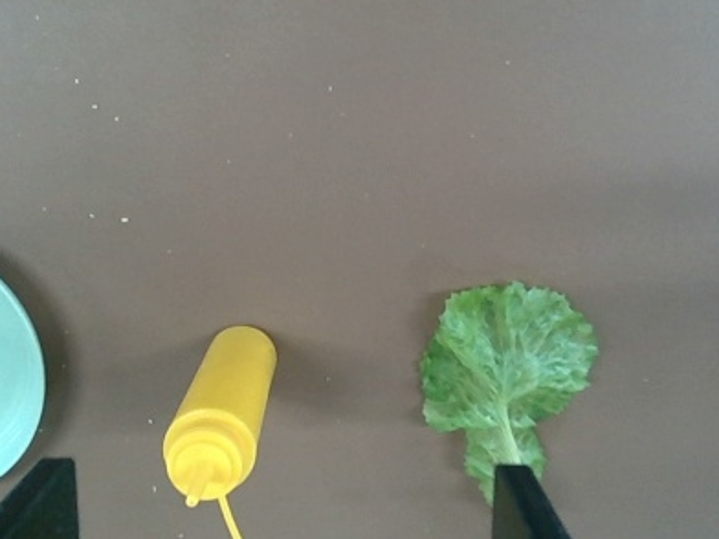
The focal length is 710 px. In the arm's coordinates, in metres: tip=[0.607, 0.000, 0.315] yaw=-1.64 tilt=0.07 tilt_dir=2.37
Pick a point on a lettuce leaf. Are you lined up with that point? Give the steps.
Lettuce leaf: pixel (510, 356)
Spot straight below the gripper: (339, 229)
Error right in the picture ≈ 0.112 m
Error up in the picture ≈ -0.081 m
Picture right, in the arm's axes = (cos(yaw), sin(yaw)) = (cos(-1.64), sin(-1.64)) = (-0.069, -0.998)
Picture up, in the arm's axes = (-sin(yaw), cos(yaw)) = (0.998, -0.069)
Move = error right * picture right + error up * picture up = 0.112 * (-0.069, -0.998) + (-0.081) * (0.998, -0.069) = (-0.089, -0.106) m
Goal = tip + move = (0.607, 0.000) + (-0.089, -0.106) = (0.518, -0.106) m
Length of the move = sqrt((-0.089)^2 + (-0.106)^2) = 0.138 m
Lined up (within 0.02 m)? 0.138 >= 0.02, so no
